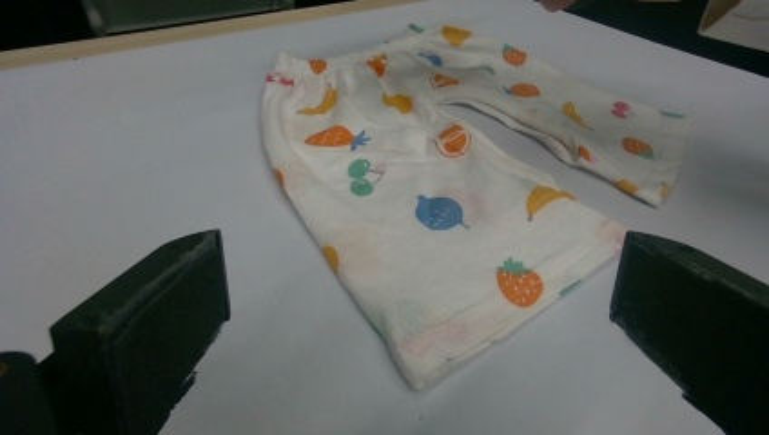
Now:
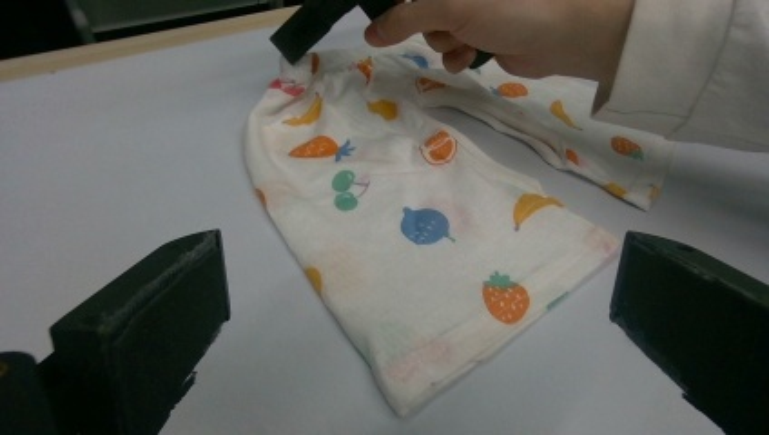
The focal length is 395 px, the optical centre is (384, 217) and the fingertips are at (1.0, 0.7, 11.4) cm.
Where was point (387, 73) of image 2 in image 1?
[401, 69]
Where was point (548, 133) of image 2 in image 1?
[560, 130]
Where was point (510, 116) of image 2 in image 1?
[523, 114]
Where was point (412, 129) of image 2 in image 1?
[427, 123]
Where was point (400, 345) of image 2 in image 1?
[416, 322]
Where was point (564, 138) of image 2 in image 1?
[576, 136]
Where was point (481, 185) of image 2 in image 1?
[495, 177]
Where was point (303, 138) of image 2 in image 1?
[319, 127]
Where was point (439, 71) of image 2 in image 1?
[454, 69]
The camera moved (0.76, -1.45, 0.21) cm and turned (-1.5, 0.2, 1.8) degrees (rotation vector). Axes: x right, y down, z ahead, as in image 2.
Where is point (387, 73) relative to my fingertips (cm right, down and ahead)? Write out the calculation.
Same point in image 1: (401, 69)
Lens distortion: small
Without the rotation = (401, 69) rotated by (1.5, -0.2, -1.8) degrees = (395, 57)
Shift in y = 57 - 73 = -16 px
Pixels from centre = 57 - 217 = -160 px
Depth = (focal length * move down - pixels from centre * move ahead) / shift = (395 * (-1.45) - (-160) * 0.21) / (-16) = (-572.75 - (-33.6)) / (-16) = -539.15 / (-16) = 33.7 cm
Right of the camera = (x - centre x) * depth / focal length = (387 - 384) * 33.7 / 395 = 0.3 cm
Down from the camera = (y - centre y) * depth / focal length = (73 - 217) * 33.7 / 395 = -12.3 cm
Offset = (right, down, depth) - fingertips = (0.3, -12.3, 33.7) - (1.0, 0.7, 11.4) = (-0.7, -13.0, 22.3) cm
If I closed now, would that point be between the fingertips? no
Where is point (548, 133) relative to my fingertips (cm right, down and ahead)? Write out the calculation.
Same point in image 1: (560, 130)
Lens distortion: small
Without the rotation = (560, 130) rotated by (1.5, -0.2, -1.8) degrees = (556, 114)
Shift in y = 114 - 133 = -19 px
Pixels from centre = 114 - 217 = -103 px
Depth = (focal length * move down - pixels from centre * move ahead) / shift = (395 * (-1.45) - (-103) * 0.21) / (-19) = (-572.75 - (-21.63)) / (-19) = -551.12 / (-19) = 29.0 cm
Right of the camera = (x - centre x) * depth / focal length = (548 - 384) * 29.0 / 395 = 12.0 cm
Down from the camera = (y - centre y) * depth / focal length = (133 - 217) * 29.0 / 395 = -6.2 cm
Offset = (right, down, depth) - fingertips = (12.0, -6.2, 29.0) - (1.0, 0.7, 11.4) = (11.0, -6.9, 17.6) cm
If I closed now, would that point be between the fingertips? no
